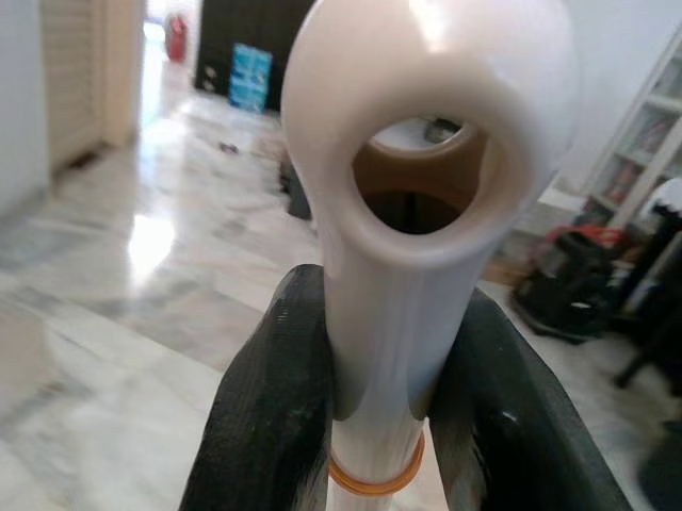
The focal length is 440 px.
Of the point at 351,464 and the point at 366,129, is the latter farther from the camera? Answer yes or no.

no

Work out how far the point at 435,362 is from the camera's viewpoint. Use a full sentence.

From the look of it, the point at 435,362 is 6.9 centimeters from the camera.

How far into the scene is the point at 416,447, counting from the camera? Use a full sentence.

The depth of the point at 416,447 is 9.4 centimeters.

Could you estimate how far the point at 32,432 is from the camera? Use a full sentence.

From the look of it, the point at 32,432 is 86.6 centimeters from the camera.

